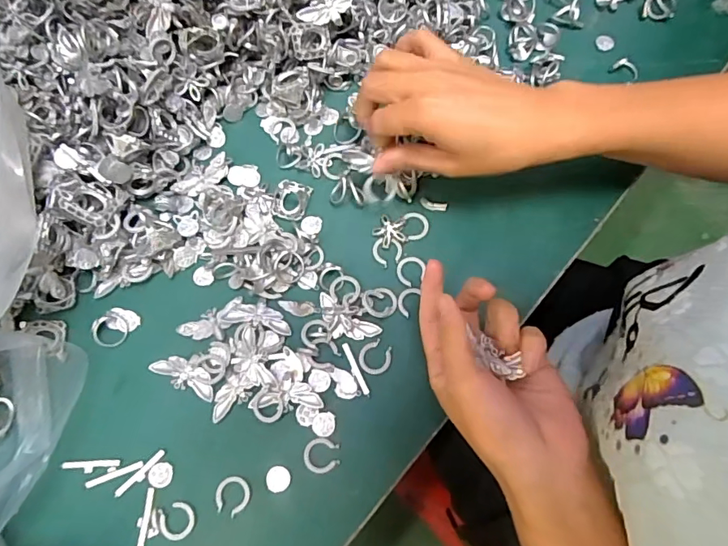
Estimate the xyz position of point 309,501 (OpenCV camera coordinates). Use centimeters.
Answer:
(-3.5, 14.5, 31.3)

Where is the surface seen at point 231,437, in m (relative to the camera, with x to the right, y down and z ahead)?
(-0.086, 0.107, 0.323)

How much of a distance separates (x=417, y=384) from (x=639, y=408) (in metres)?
0.15

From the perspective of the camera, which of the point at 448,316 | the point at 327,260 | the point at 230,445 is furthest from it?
the point at 327,260

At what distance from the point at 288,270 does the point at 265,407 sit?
0.10 m

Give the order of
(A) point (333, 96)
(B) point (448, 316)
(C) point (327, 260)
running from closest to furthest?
(B) point (448, 316), (C) point (327, 260), (A) point (333, 96)

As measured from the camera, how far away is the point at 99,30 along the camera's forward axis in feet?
1.13

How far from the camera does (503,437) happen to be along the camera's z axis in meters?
0.25

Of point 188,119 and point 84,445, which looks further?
point 188,119

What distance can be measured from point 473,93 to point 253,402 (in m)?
0.24

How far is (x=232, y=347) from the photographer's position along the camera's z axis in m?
0.34

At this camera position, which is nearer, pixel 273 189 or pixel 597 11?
pixel 273 189

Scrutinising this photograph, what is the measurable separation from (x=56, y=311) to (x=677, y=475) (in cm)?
37.4

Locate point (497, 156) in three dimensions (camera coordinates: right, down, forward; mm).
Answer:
(80, -70, 297)

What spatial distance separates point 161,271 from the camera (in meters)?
0.36

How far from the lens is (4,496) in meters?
0.29

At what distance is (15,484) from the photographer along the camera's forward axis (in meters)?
0.30

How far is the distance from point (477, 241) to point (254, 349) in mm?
179

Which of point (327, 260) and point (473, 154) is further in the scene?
point (327, 260)

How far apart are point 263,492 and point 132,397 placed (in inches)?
4.26

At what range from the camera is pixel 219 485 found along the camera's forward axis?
0.32 metres

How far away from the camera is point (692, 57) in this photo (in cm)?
41.1

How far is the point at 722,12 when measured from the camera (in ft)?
1.40
